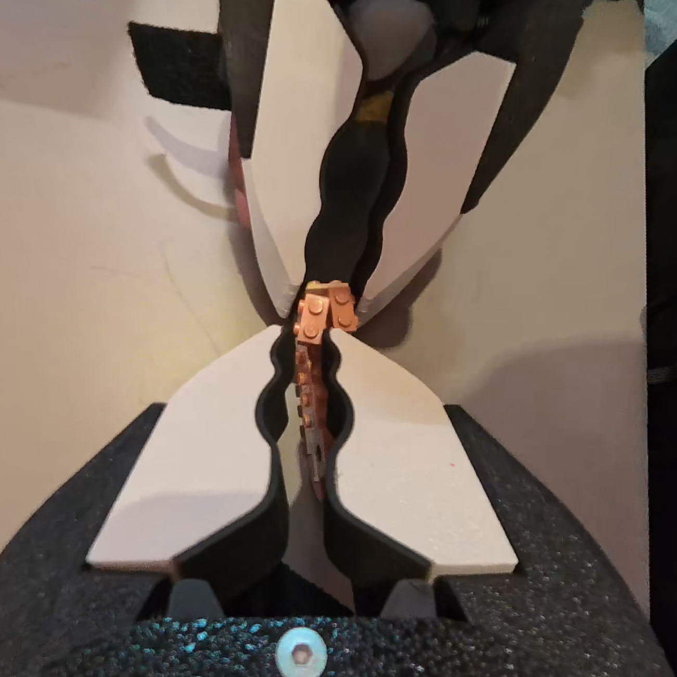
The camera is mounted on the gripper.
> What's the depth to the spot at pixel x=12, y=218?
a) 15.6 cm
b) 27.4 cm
a) 15.6 cm
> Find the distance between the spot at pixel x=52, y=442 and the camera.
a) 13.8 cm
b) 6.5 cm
a) 13.8 cm
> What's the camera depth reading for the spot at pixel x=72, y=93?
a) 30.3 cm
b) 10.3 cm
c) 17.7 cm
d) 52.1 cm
c) 17.7 cm
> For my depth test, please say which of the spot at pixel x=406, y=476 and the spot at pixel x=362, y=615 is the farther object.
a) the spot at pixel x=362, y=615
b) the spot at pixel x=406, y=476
a) the spot at pixel x=362, y=615
